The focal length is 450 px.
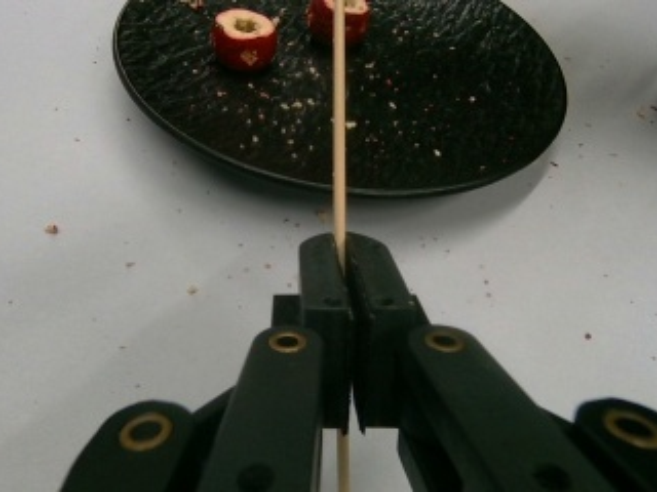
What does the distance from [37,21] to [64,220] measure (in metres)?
0.143

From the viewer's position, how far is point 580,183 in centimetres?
20.7

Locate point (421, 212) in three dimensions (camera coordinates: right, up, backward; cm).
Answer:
(3.7, 1.4, -18.2)

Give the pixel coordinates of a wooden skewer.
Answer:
[337,124]

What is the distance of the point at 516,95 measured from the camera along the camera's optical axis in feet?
0.697

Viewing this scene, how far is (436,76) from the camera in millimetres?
225

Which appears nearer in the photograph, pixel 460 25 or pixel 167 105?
pixel 167 105

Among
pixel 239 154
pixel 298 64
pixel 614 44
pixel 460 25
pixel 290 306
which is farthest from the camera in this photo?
pixel 614 44

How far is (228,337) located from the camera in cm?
13.8

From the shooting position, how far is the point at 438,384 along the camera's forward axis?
0.062 metres

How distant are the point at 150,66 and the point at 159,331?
114mm

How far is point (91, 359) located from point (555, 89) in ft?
0.719

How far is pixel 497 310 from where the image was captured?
159 millimetres

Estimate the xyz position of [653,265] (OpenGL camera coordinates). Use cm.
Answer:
(12.7, -0.8, -18.3)

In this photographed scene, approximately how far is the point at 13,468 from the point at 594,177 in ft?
0.796

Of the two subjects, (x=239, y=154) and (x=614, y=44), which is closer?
(x=239, y=154)

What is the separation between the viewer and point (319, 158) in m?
0.169

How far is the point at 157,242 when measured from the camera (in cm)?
15.4
